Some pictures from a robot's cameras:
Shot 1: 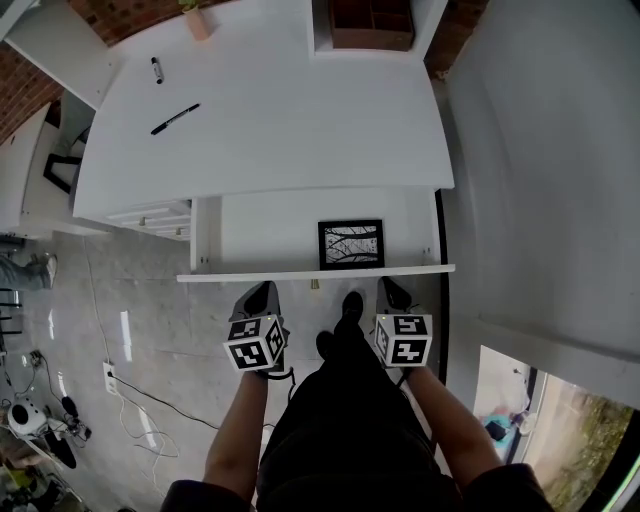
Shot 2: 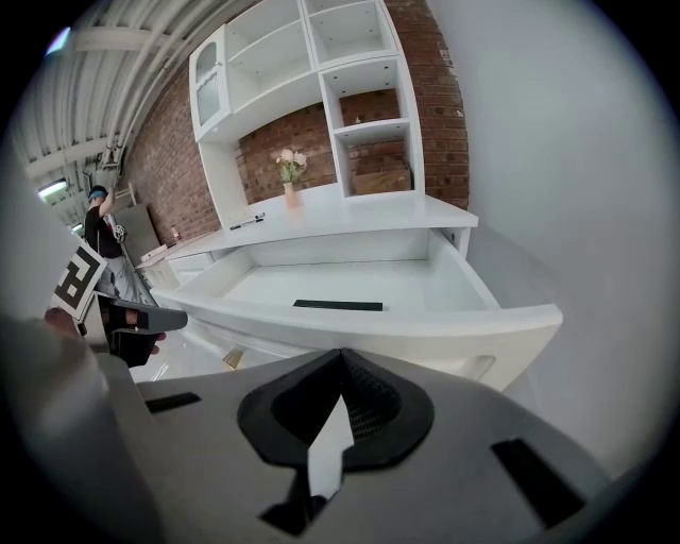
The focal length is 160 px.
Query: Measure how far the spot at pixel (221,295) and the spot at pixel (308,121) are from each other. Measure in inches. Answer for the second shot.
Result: It's about 36.0 inches.
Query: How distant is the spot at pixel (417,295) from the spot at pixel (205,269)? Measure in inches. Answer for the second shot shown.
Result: Estimated: 19.4 inches.
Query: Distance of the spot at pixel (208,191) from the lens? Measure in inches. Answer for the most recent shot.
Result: The depth is 39.9 inches.
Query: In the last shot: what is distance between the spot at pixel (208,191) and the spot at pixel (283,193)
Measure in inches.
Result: I'd say 29.6 inches.
